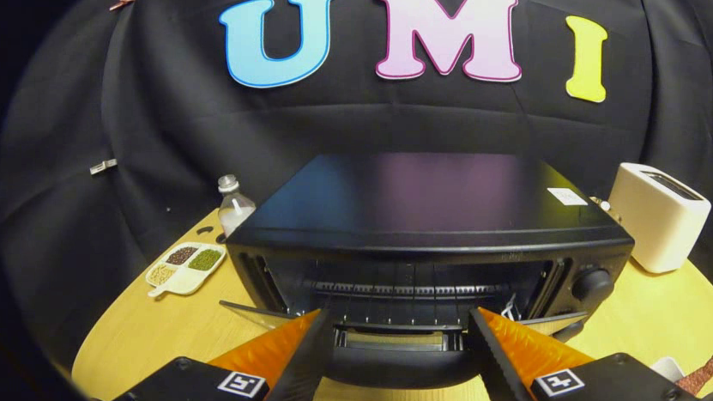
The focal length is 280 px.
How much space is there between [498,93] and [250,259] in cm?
67.7

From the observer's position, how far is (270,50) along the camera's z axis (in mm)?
592

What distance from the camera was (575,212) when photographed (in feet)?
0.611

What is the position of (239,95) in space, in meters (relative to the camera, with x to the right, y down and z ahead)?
(-0.313, -0.307, 0.642)

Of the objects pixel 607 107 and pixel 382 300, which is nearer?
pixel 382 300

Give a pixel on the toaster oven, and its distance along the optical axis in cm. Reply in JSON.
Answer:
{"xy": [431, 244], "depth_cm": 17.4}

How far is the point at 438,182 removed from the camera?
0.263 metres

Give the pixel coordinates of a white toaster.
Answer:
[658,216]

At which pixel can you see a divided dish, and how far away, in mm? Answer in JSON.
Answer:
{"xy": [186, 267], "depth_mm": 433}

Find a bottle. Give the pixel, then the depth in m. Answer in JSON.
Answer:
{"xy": [234, 205], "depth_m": 0.353}

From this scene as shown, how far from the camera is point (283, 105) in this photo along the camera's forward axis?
0.656m

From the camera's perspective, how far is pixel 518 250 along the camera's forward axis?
15.9cm

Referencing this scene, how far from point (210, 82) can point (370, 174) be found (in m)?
0.620

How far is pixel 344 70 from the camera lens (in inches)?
24.13

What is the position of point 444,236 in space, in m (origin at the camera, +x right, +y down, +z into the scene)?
(0.059, 0.028, 0.181)

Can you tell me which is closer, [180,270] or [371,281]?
[371,281]

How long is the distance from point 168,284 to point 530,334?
0.520 meters

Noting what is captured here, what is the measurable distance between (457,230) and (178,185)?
2.685 ft

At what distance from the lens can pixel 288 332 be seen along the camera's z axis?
0.118 m

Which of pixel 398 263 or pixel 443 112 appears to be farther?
pixel 443 112

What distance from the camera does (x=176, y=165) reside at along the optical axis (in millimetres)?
701
